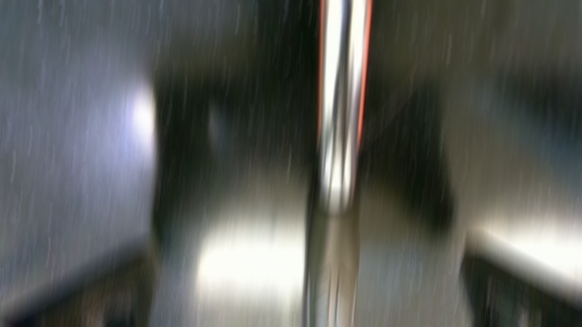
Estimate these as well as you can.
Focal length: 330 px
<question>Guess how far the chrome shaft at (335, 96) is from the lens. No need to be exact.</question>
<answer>8 cm</answer>
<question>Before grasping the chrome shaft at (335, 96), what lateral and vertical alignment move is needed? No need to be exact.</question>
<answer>1 cm to the right, then 5 cm up</answer>
